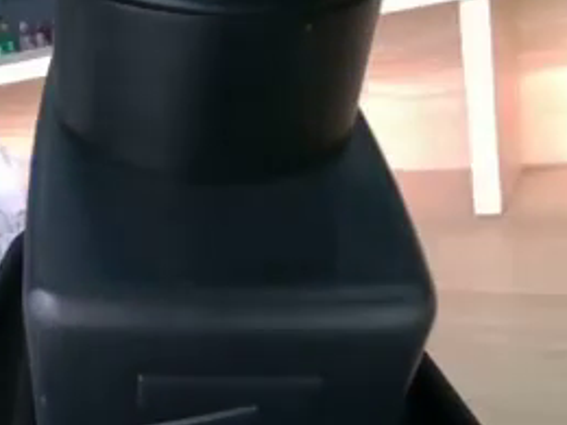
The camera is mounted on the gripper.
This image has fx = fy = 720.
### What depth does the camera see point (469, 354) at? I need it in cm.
Approximately 42.1 centimetres

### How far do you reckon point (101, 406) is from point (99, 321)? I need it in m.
Approximately 0.010 metres

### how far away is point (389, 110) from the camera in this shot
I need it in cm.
Approximately 65.9 centimetres

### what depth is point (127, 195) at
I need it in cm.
Approximately 6.7 centimetres

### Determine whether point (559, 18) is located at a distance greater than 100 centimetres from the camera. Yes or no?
No

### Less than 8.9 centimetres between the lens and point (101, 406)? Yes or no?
Yes

